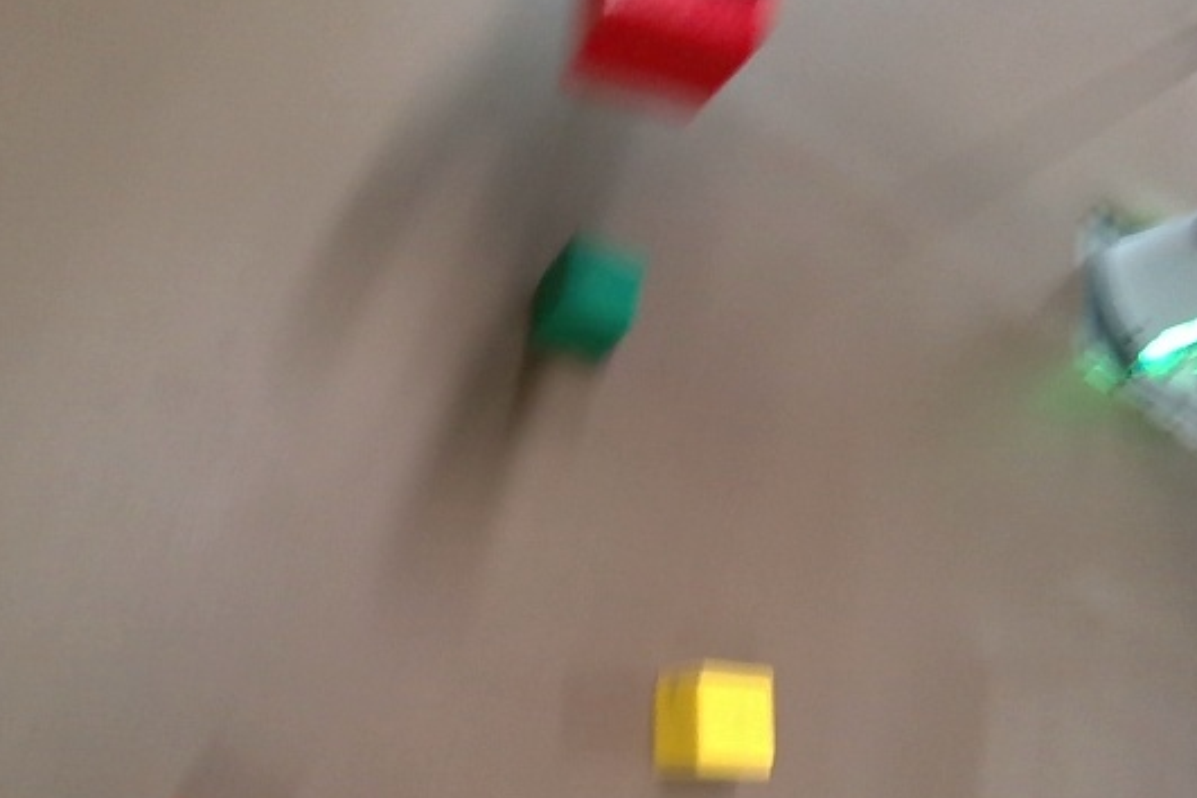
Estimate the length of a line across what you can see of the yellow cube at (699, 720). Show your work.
Real span ≈ 6.5 cm
Edges: (654, 720), (772, 720)
Span in the image = 772 - 654 = 118 px
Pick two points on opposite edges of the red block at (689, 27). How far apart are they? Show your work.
Real span ≈ 8.2 cm
Edges: (587, 5), (761, 43)
Span in the image = sqrt((761 - 587)^2 + (43 - 5)^2) = 178 px
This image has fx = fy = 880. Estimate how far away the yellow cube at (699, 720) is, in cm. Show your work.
Distance = focal length * real span / span in the image = 880 * 6.5 / 118 = 48.5 cm
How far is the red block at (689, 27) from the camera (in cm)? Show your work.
Distance = focal length * real span / span in the image = 880 * 8.2 / 178 = 40.5 cm
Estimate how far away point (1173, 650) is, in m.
0.721
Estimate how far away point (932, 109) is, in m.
0.812
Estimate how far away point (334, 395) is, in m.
0.494
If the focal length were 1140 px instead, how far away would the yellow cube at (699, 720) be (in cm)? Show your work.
Distance = focal length * real span / span in the image = 1140 * 6.5 / 118 = 62.8 cm
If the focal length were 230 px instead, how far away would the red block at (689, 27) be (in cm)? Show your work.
Distance = focal length * real span / span in the image = 230 * 8.2 / 178 = 10.6 cm
